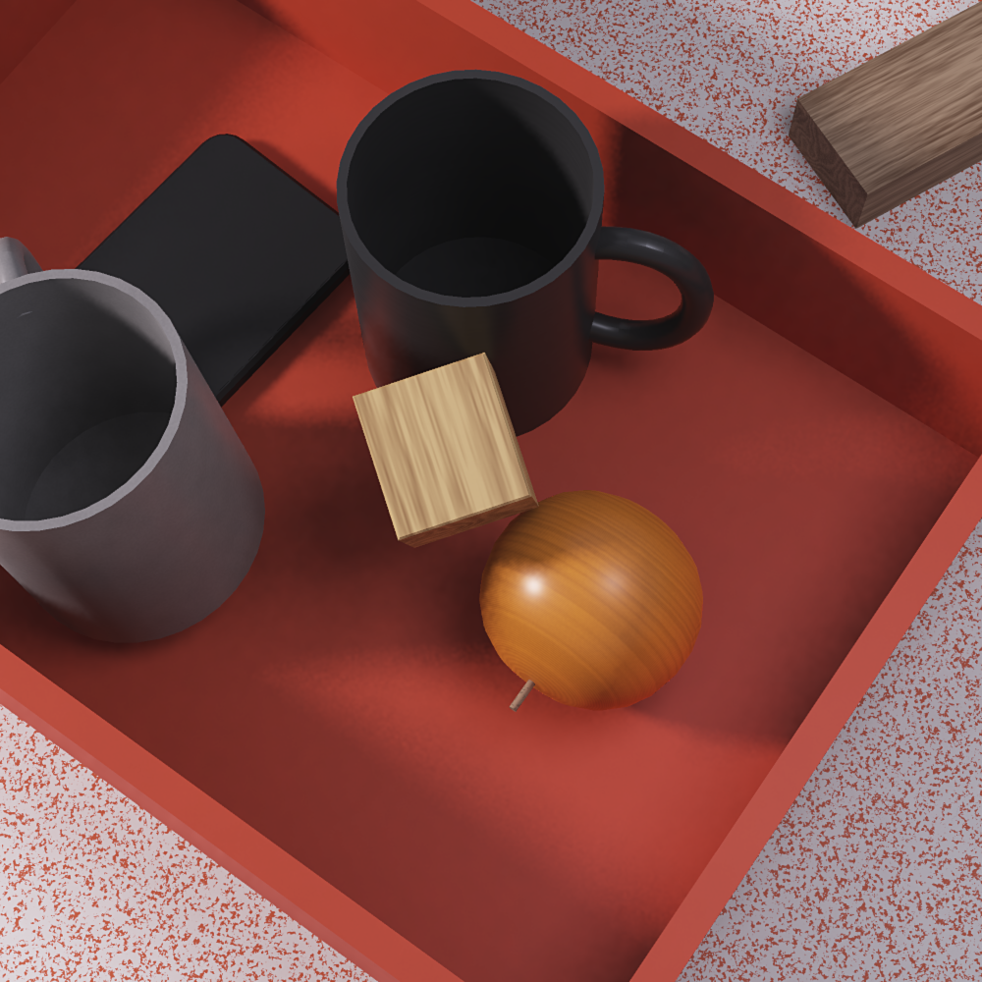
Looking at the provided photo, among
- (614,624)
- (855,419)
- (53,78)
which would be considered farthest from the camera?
(53,78)

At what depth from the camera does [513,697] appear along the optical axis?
2.051ft

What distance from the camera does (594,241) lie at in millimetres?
571

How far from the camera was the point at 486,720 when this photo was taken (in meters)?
0.623

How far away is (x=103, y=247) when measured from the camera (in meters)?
0.673

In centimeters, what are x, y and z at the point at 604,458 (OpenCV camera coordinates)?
(3.8, -1.1, 65.3)

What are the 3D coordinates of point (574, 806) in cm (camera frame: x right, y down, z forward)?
(2.6, 9.8, 61.3)

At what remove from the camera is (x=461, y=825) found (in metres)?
0.611

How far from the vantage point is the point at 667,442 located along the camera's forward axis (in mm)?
654

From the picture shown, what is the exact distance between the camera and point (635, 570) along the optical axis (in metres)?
0.570

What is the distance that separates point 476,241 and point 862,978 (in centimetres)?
27.3

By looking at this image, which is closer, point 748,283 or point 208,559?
point 208,559

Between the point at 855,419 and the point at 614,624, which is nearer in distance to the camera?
the point at 614,624

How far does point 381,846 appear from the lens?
61.0cm

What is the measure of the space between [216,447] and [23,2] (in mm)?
212

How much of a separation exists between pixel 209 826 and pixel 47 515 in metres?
0.142

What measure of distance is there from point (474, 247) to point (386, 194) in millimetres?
61

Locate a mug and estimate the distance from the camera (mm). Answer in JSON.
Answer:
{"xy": [491, 226], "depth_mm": 669}
